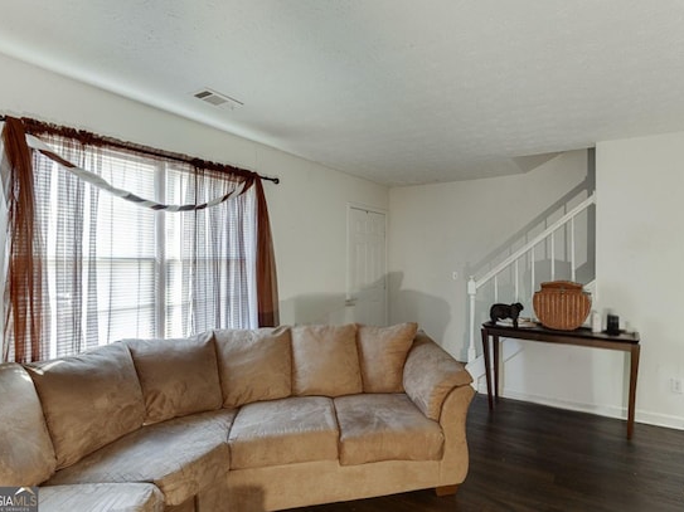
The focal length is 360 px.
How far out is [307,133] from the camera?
3021 mm

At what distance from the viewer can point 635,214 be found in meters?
2.87

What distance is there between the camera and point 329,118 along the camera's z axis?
2.66 metres

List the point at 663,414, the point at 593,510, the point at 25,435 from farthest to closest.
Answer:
1. the point at 663,414
2. the point at 593,510
3. the point at 25,435

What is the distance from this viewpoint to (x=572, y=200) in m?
3.77

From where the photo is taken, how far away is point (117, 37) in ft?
5.81

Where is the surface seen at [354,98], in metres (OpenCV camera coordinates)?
(0.08, -1.00, 2.30)

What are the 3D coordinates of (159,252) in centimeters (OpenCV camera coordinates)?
(-128, -3, 265)

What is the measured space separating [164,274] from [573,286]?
3.19 metres

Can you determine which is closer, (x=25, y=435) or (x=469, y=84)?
(x=25, y=435)

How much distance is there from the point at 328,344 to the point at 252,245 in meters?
1.16

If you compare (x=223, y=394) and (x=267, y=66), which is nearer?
(x=267, y=66)

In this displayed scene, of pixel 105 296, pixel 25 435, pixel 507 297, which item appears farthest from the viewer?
pixel 507 297

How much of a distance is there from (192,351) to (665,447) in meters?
3.35

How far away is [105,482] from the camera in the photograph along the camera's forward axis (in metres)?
1.55

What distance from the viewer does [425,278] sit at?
4.91 meters

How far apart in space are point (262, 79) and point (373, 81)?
2.07 ft

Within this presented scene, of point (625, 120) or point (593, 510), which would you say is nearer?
point (593, 510)

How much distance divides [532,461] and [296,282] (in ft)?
8.05

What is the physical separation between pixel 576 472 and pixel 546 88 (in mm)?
2379

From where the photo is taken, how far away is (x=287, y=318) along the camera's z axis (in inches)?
142

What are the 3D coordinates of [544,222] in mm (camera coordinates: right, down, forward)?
(2305, -386, 3981)

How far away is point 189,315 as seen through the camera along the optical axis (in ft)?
9.16
